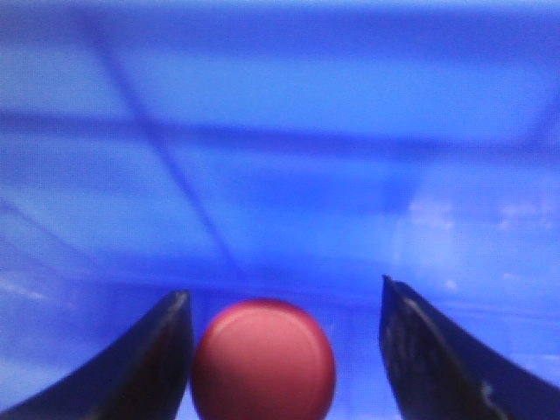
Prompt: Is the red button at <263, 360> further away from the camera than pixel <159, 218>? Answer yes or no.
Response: No.

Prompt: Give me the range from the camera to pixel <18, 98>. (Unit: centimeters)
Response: About 9.3 cm.

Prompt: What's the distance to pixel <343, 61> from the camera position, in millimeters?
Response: About 74 mm.

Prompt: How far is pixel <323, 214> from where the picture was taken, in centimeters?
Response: About 12.1 cm.

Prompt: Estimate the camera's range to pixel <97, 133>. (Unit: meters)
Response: About 0.100 m.

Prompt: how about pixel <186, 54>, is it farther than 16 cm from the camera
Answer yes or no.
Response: No.

